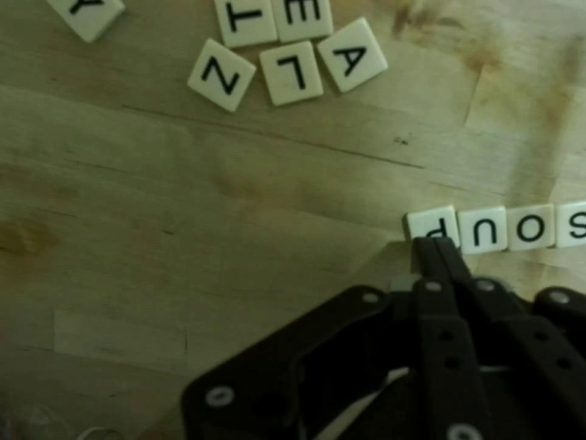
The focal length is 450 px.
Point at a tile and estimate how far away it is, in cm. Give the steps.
Position in the image: (350, 51)
Opposite edges: (339, 30), (367, 81)
Span in pixels = √((367 − 339)² + (81 − 30)²) = 58 px
True span ≈ 1.9 cm
Distance = focal length × true span ÷ span in pixels = 450 × 1.9 ÷ 58 = 14.7 cm
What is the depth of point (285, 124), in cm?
16.7
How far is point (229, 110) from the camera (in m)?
0.165
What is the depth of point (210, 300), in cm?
19.5
